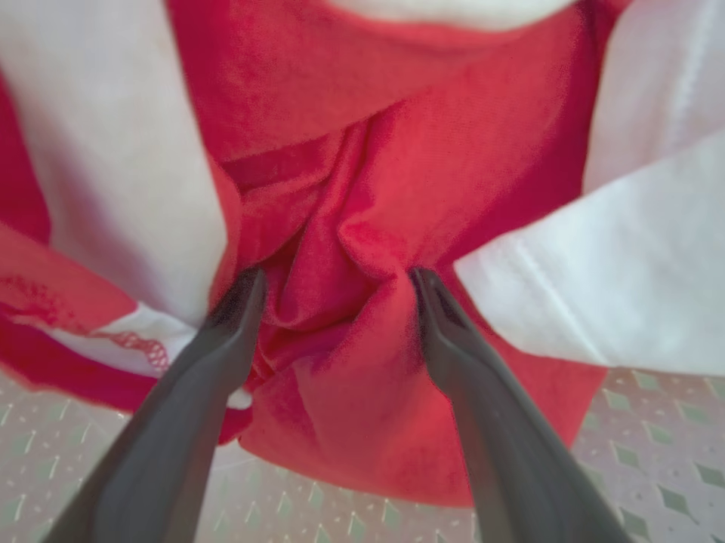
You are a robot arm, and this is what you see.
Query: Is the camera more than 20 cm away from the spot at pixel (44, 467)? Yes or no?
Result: no
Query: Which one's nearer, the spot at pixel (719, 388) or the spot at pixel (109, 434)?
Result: spot at pixel (719, 388)
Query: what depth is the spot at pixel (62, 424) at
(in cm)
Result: 12.2
